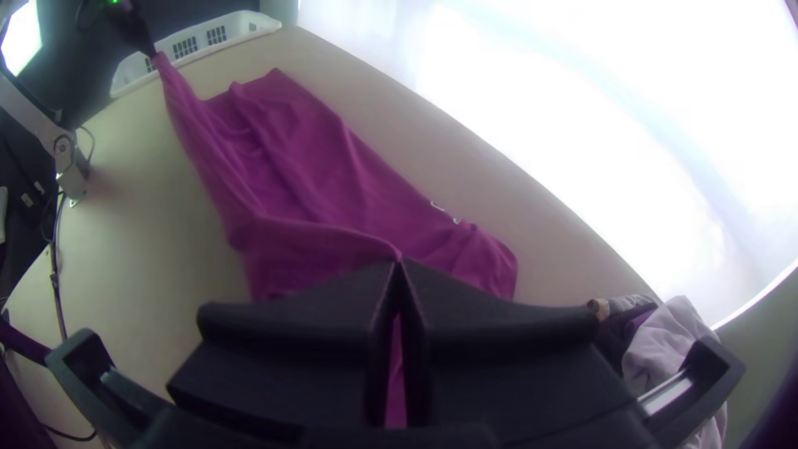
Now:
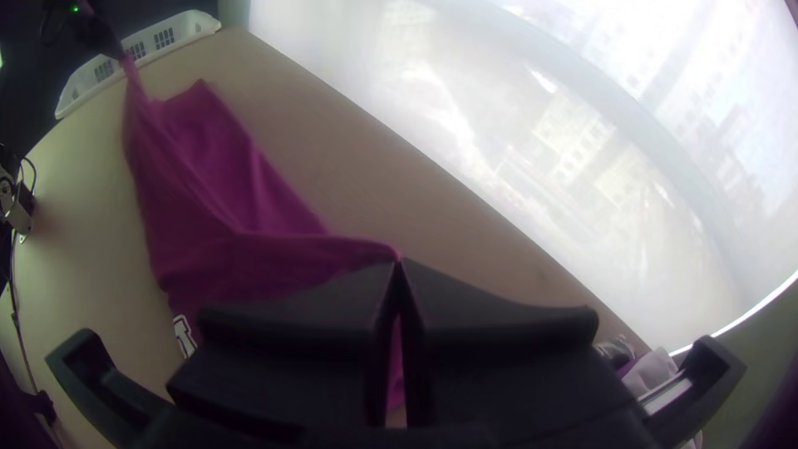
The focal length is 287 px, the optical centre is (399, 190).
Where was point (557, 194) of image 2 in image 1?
[590, 180]
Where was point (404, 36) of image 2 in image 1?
[456, 41]
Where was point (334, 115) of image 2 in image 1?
[407, 104]
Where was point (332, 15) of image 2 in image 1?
[385, 21]
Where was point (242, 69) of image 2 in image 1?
[313, 63]
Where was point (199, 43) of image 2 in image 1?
[262, 39]
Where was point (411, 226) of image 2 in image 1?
[482, 192]
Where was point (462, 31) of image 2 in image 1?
[508, 38]
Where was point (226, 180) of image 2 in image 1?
[322, 150]
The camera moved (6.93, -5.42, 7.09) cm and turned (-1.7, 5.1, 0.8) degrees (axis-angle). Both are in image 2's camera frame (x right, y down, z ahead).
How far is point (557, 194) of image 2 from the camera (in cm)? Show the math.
In image 1: (590, 180)
Lens distortion: too large to triangulate
Depth by eye ≈ 52.1 cm
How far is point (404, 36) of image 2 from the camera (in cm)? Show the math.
In image 1: (456, 41)
Lens distortion: too large to triangulate
Depth by eye ≈ 57.1 cm
